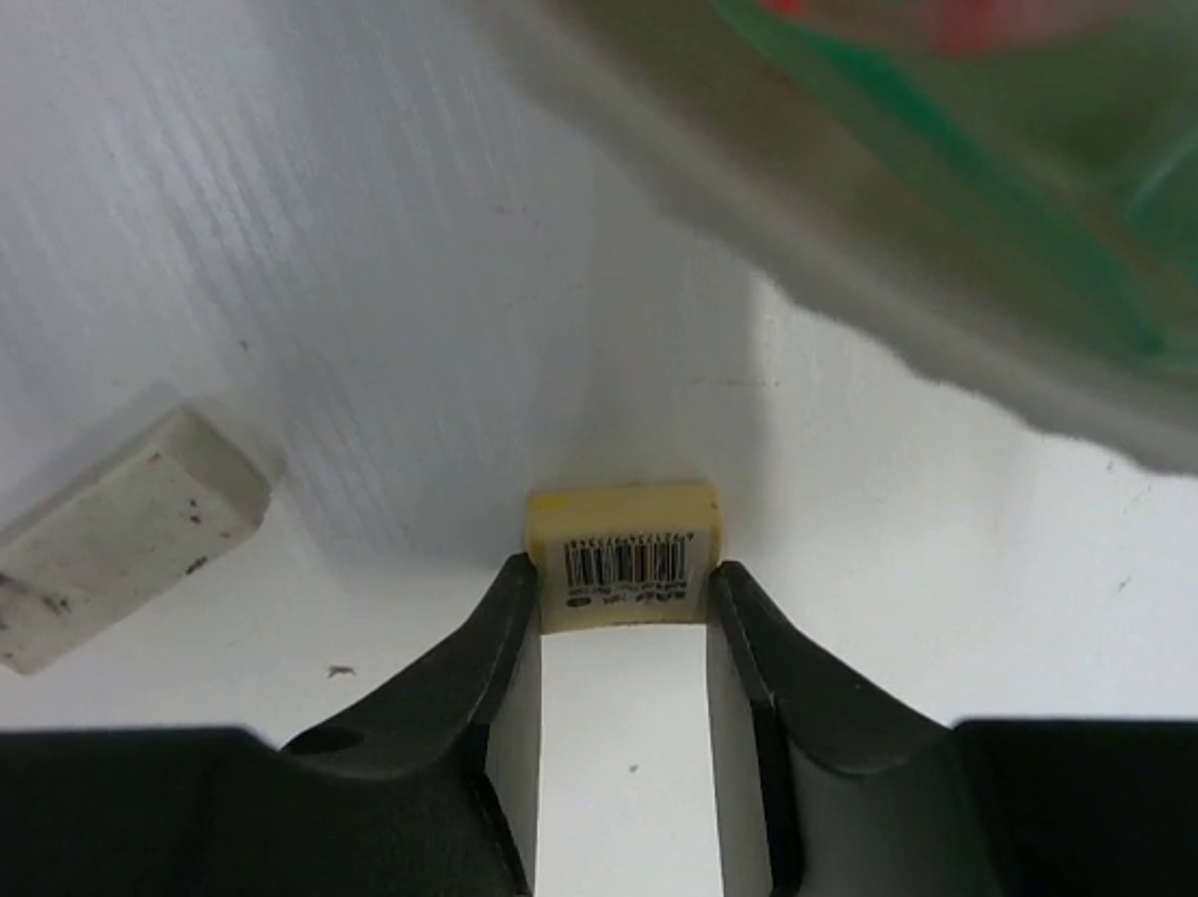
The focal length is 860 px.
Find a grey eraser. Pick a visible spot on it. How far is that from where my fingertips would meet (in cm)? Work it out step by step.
Where the fingertips would meet: pixel (628, 582), depth ~ 14.9 cm
Grey eraser: pixel (109, 536), depth ~ 12.9 cm
Forward = object depth - fingertip depth = 12.9 - 14.9 = -2.0 cm
Right of the fingertips ~ -7.9 cm
Down from the fingertips ~ -1.0 cm
Total distance = sqrt(forward**2 + right**2 + down**2) = sqrt((-2.0)**2 + (-7.9)**2 + (-1.0)**2) = 8.2 cm
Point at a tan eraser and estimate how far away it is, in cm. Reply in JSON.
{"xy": [620, 551], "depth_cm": 14.1}
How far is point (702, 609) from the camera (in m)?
0.148
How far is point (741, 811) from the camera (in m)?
0.096
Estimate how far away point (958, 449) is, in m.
0.147
